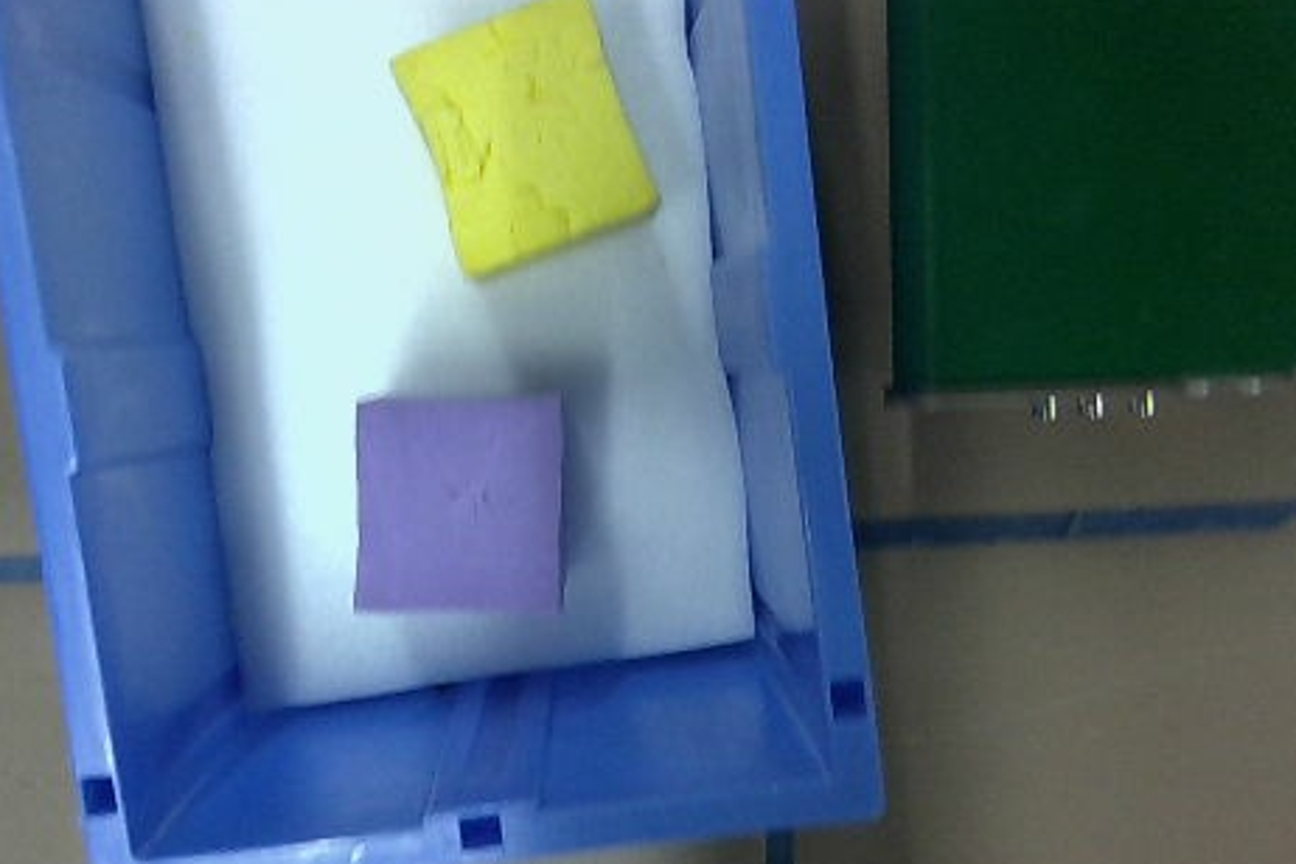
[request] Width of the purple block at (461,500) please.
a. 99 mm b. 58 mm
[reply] b. 58 mm
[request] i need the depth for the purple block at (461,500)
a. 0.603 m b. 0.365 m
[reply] b. 0.365 m
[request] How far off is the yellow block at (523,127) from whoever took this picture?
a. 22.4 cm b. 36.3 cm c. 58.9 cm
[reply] b. 36.3 cm
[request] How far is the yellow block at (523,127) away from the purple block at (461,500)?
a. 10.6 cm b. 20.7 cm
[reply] a. 10.6 cm
